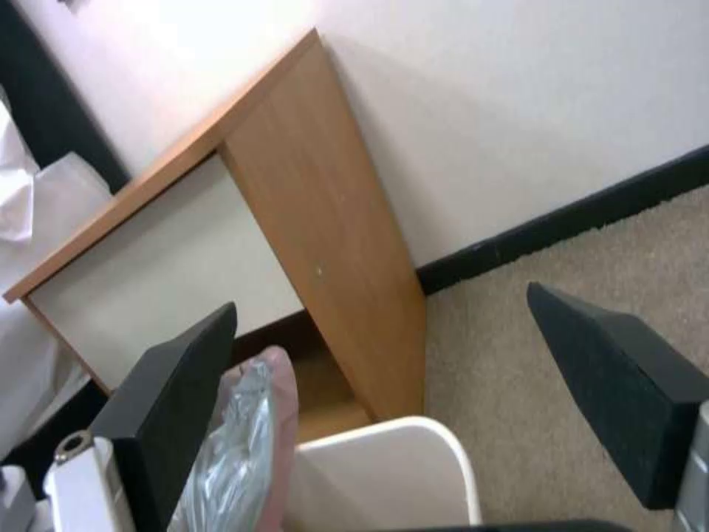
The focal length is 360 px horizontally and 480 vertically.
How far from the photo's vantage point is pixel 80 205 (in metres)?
0.657

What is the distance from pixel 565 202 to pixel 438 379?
328 millimetres

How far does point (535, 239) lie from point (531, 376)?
21.9 cm

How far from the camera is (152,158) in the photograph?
0.743 m

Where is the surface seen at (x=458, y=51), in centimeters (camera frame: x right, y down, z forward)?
(16.1, -25.2, 55.8)

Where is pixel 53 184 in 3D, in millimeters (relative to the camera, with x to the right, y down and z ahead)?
(-528, -109, 625)

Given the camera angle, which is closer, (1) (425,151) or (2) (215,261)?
(2) (215,261)

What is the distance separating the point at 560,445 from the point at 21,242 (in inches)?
32.12

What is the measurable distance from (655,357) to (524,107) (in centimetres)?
57.8

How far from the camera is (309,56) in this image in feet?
1.712

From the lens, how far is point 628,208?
61.7cm

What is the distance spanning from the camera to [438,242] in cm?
72.4

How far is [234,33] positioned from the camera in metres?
0.602

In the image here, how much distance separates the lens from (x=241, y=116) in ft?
1.133

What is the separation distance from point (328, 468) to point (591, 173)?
1.925ft

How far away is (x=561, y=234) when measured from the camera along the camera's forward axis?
66.2 centimetres

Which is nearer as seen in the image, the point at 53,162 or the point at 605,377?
the point at 605,377

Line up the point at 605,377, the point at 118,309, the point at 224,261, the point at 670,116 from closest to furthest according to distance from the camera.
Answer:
the point at 605,377, the point at 224,261, the point at 118,309, the point at 670,116

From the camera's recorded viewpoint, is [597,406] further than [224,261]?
No

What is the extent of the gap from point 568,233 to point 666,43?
0.251m

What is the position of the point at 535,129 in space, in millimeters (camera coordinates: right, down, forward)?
(299, -171, 591)

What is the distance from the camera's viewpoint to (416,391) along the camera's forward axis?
0.597 meters

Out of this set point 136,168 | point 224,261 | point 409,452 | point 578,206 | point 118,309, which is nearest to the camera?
point 409,452
